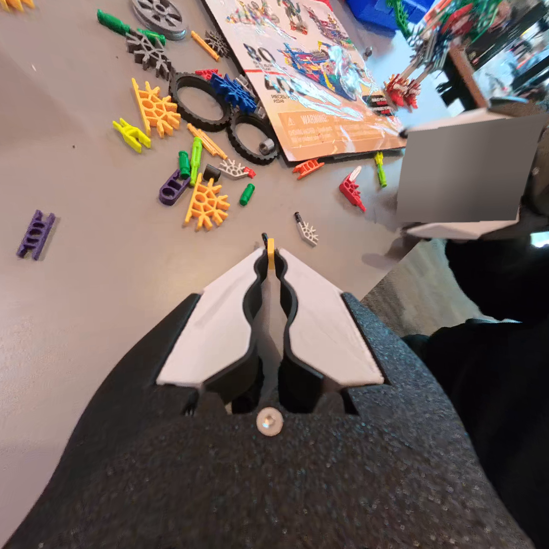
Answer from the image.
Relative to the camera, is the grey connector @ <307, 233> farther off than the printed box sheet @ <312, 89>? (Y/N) N.
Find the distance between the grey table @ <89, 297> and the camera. 10.7 centimeters.
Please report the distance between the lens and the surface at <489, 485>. 4.5 centimeters.
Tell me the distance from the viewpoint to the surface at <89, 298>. 10.7 centimeters.
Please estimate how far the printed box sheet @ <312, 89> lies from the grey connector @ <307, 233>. 15.9 centimeters.
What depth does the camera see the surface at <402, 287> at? 149.7 centimeters.
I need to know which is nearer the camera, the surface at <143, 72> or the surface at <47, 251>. The surface at <47, 251>.
